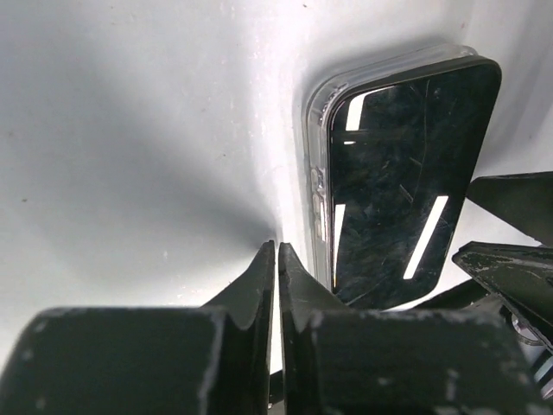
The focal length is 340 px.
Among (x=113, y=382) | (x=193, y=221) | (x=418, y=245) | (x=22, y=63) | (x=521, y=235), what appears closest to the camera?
(x=113, y=382)

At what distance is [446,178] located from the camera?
15.7cm

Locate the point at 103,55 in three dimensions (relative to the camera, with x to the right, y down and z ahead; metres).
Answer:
(-0.046, -0.040, 0.087)

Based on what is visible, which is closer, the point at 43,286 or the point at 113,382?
the point at 113,382

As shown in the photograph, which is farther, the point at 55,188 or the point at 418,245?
the point at 418,245

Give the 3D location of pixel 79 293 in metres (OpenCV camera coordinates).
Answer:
(-0.074, 0.031, 0.124)

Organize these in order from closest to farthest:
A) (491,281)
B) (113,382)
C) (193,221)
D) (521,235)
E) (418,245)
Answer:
(113,382) → (193,221) → (491,281) → (418,245) → (521,235)

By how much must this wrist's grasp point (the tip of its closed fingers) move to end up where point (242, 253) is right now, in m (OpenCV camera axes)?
(-0.015, 0.002, 0.001)

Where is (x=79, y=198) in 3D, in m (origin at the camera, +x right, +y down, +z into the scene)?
(-0.063, -0.004, 0.104)

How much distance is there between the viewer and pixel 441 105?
130 millimetres

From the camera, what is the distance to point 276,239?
155mm

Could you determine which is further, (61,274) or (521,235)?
(521,235)

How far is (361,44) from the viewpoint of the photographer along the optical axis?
0.388ft

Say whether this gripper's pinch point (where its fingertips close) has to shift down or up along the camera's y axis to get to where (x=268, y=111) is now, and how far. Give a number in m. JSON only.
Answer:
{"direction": "up", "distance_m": 0.052}

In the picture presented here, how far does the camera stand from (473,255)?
0.153 meters

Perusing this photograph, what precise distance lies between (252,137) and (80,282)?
81mm

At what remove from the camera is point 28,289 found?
0.114 metres

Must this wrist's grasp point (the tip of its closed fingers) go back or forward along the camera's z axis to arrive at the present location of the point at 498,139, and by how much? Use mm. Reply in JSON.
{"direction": "forward", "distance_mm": 40}

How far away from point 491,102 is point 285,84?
89 mm

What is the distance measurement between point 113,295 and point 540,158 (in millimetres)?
264

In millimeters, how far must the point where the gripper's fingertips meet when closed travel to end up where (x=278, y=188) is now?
29

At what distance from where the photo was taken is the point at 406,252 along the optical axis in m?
0.181

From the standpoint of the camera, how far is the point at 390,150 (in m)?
0.135

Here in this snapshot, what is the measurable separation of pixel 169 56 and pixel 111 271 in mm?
79

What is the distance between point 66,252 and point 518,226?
0.747 feet

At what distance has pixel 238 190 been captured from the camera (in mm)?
130
